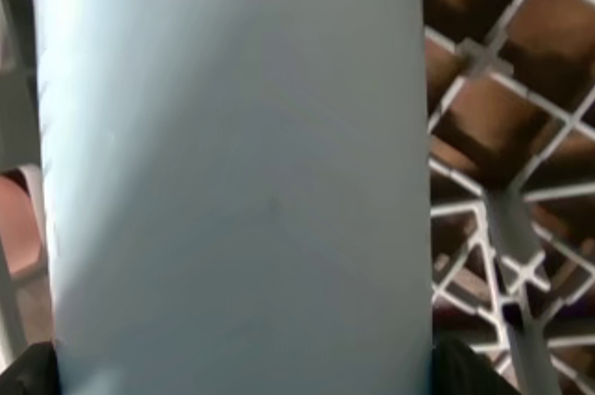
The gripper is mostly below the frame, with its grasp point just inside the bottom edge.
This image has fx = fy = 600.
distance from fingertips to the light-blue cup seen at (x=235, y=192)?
Roughly 3.8 centimetres.
